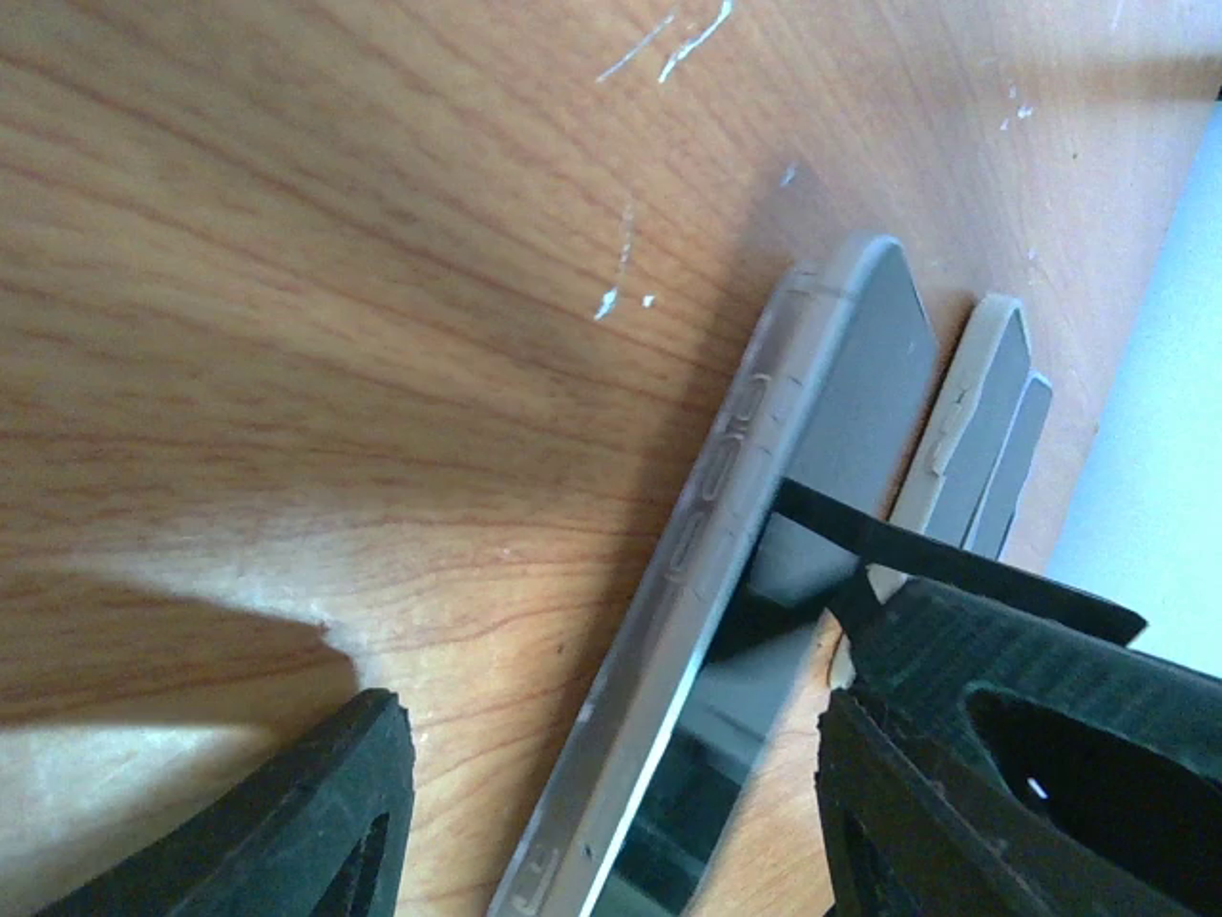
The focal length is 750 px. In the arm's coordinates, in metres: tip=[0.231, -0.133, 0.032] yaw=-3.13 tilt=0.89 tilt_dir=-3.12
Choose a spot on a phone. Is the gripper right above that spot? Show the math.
Phone: pixel (821, 409)
Where the gripper would land: (475, 651)
Error right in the picture: about 0.063 m
Error up in the picture: about 0.025 m
Picture right, in the arm's axes = (cos(yaw), sin(yaw)) = (cos(-3.13), sin(-3.13)) = (-1.000, -0.012)
Picture up, in the arm's axes = (-sin(yaw), cos(yaw)) = (0.012, -1.000)
Move = error right * picture right + error up * picture up = 0.063 * (-1.000, -0.012) + 0.025 * (0.012, -1.000) = (-0.063, -0.026) m
Target = tip + move = (0.231, -0.133) + (-0.063, -0.026) = (0.168, -0.159) m
Distance to move = sqrt((-0.063)^2 + (-0.026)^2) = 0.068 m
Lined up (within 0.02 m)? 0.068 >= 0.02, so no
